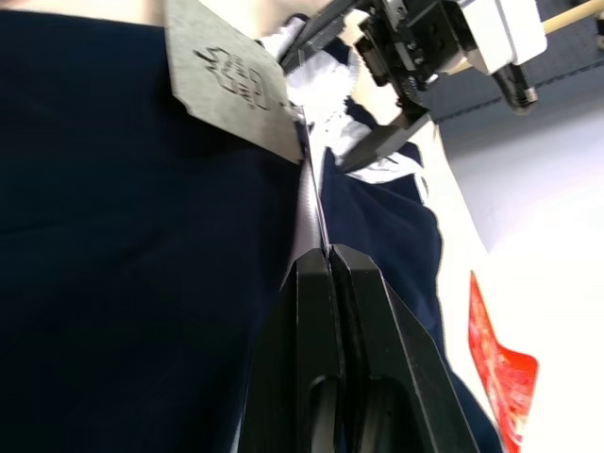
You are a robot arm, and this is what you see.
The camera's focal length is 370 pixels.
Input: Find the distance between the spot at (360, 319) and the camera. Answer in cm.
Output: about 6.4 cm
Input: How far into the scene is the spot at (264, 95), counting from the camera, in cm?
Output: about 17.5 cm
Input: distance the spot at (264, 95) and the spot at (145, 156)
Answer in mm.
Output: about 73 mm
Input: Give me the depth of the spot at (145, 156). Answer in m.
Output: about 0.124 m
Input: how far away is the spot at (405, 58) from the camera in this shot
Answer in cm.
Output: about 21.0 cm
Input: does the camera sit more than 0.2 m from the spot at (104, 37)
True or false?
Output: false
